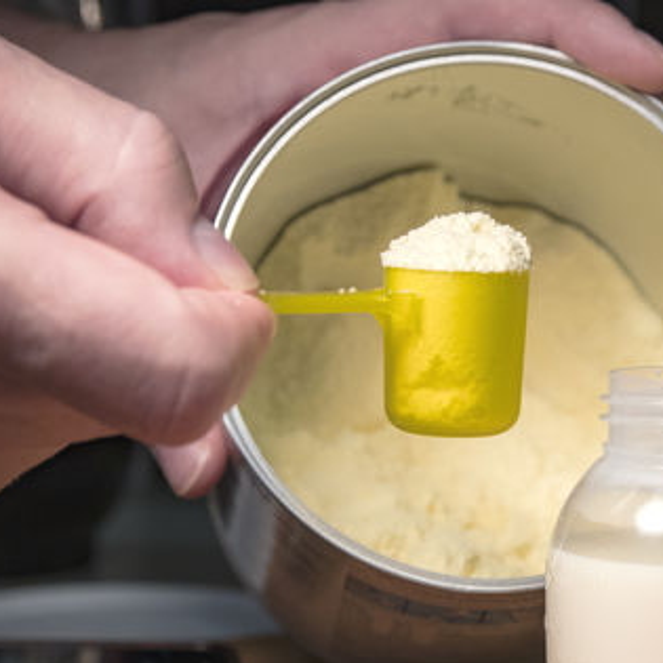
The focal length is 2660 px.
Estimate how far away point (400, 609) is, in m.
0.685
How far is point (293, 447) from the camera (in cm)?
72.7
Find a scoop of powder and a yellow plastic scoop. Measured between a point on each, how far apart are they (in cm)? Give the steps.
Scoop of powder: pixel (461, 245), depth ~ 61.2 cm
Yellow plastic scoop: pixel (443, 339), depth ~ 61.4 cm
Offset across the image ~ 2.2 cm
Depth offset = 61.4 - 61.2 = 0.2 cm
Distance = sqrt(offset across the image**2 + depth offset**2) = sqrt(2.2**2 + 0.2**2) = 2.2 cm
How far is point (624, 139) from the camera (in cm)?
74.1
